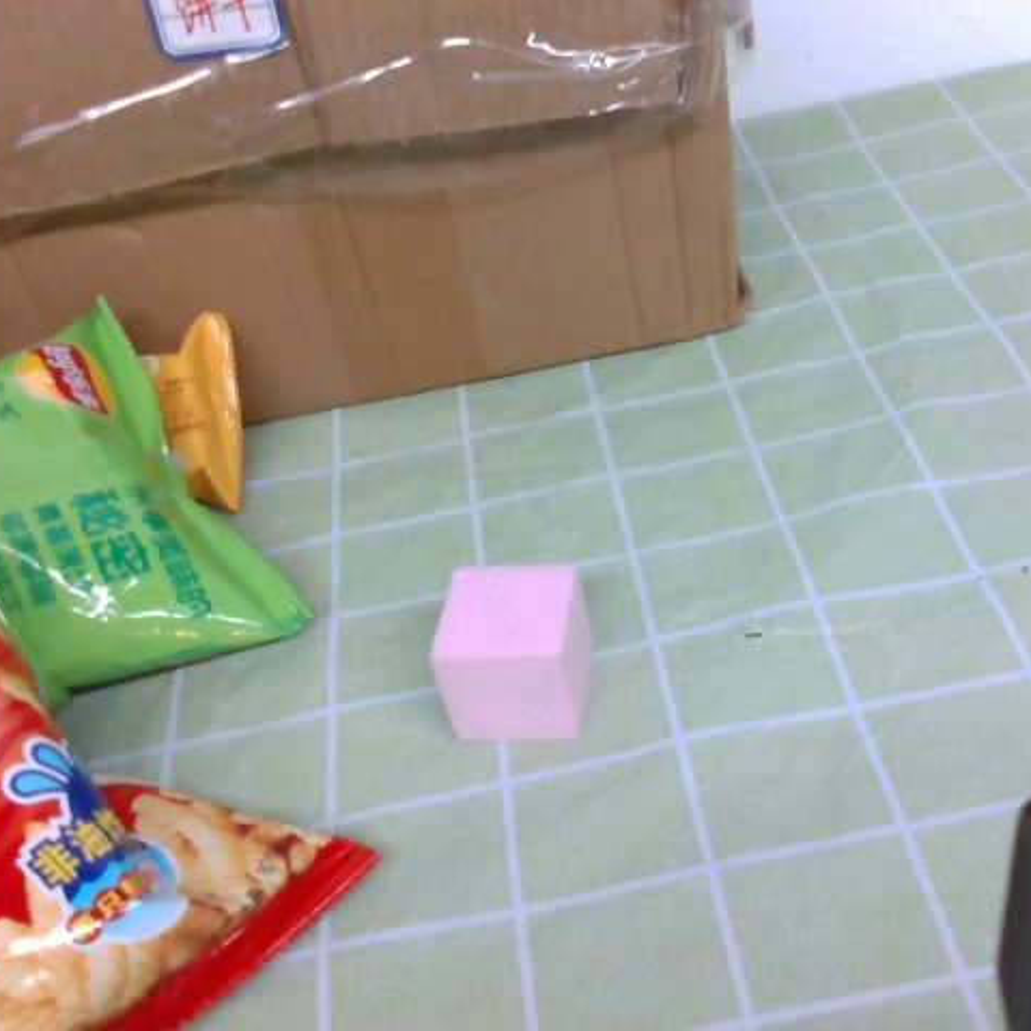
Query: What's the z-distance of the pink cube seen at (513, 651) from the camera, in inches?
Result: ~13.9 inches.
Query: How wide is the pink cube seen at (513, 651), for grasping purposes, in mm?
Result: ~47 millimetres.
